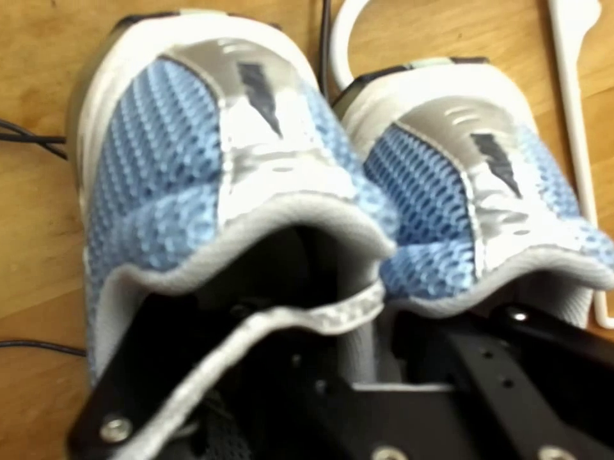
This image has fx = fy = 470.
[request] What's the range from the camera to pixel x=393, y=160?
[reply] Approx. 5.8 inches
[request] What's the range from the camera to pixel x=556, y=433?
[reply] Approx. 3.0 inches
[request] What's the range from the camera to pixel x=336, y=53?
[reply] Approx. 7.6 inches
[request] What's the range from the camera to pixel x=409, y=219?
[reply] Approx. 5.2 inches
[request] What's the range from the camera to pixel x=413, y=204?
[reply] Approx. 5.2 inches
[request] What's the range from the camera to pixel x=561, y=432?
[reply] Approx. 3.0 inches
